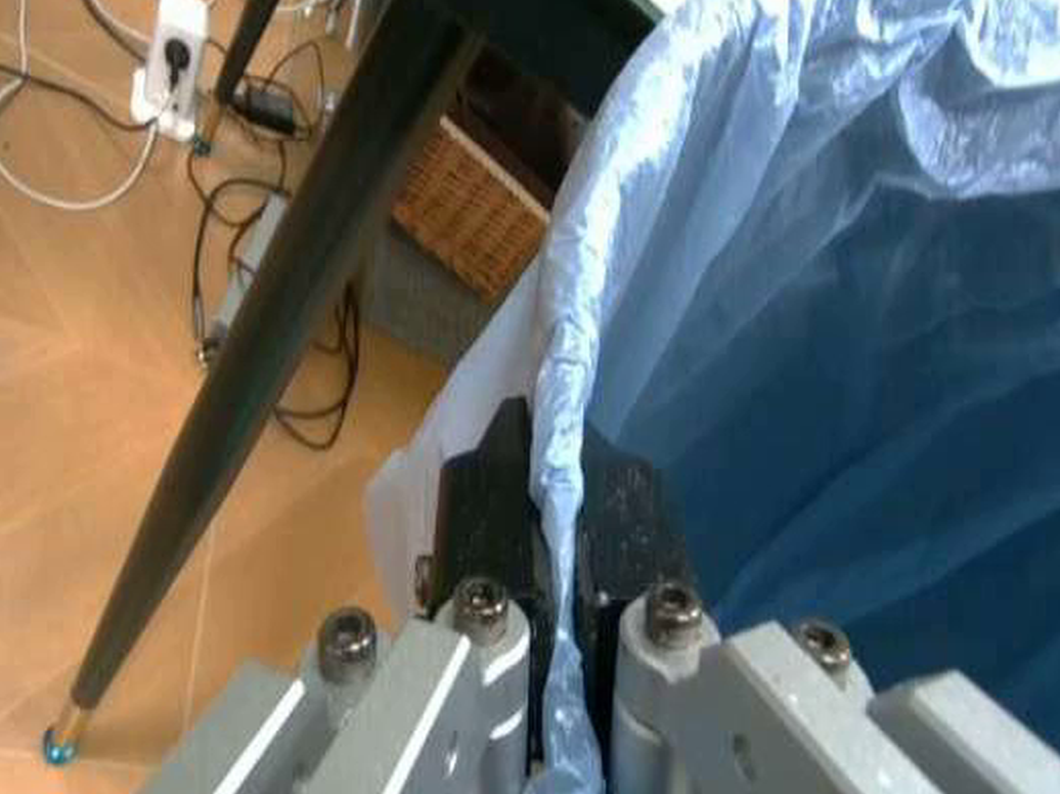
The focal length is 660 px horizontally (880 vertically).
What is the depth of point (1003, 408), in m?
0.186
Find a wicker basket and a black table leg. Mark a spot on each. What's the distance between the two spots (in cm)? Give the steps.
Wicker basket: at (469, 211), depth: about 111.6 cm
Black table leg: at (418, 56), depth: about 31.4 cm
Difference across the image: about 15.0 cm
Depth difference = 111.6 - 31.4 = 80.2 cm
Total distance = sqrt(difference across the image^2 + depth difference^2) = sqrt(15.0^2 + 80.2^2) = 81.6 cm
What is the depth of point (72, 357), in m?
0.853
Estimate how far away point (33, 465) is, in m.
0.776
